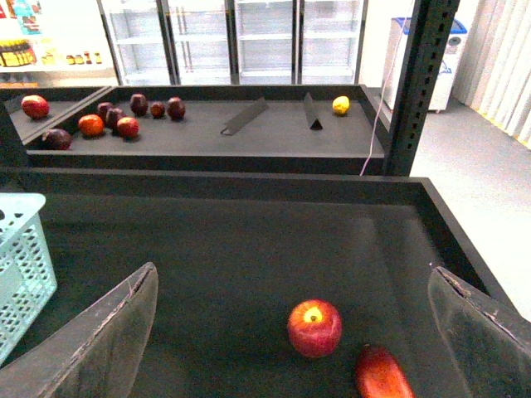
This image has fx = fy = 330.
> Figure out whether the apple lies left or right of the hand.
right
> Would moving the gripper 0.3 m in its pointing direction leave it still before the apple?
Nope
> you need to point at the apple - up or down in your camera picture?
down
